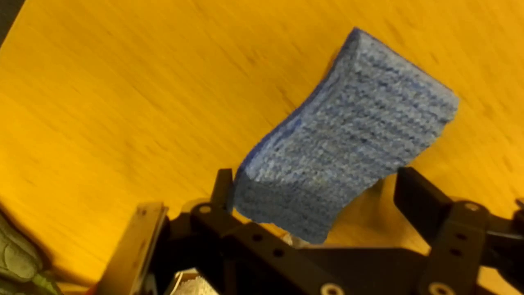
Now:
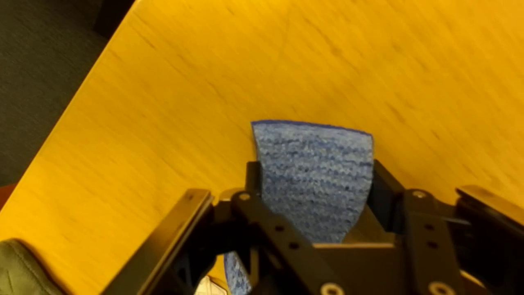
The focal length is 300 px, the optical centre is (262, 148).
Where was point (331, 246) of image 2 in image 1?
on the gripper
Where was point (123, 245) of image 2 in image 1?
[94, 188]
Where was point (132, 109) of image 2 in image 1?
[95, 24]
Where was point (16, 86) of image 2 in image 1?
out of view
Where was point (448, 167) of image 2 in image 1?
hidden
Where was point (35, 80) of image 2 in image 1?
out of view
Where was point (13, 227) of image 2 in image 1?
out of view
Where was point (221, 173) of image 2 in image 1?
[201, 104]
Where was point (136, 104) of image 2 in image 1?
[99, 18]
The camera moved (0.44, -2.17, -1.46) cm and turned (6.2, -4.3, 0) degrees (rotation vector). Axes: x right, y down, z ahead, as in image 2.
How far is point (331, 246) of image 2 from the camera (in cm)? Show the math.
In image 1: it moves with the camera, so can't triangulate
Depth by eye ≈ 9.7 cm
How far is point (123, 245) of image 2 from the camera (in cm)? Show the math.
In image 1: (94, 188)
Lens distortion: small
Without the rotation = (94, 188) rotated by (-6.2, 4.3, 0) degrees = (119, 219)
Parallax in y = 219 - 245 = -26 px
Pixels from centre = 219 - 148 = 71 px
Depth = (focal length · move down - pixels from centre · move ahead) / parallax = (300 · (-2.17) - 71 · (-1.46)) / (-26) = (-651 - (-103.66)) / (-26) = -547.34 / (-26) = 21.1 cm
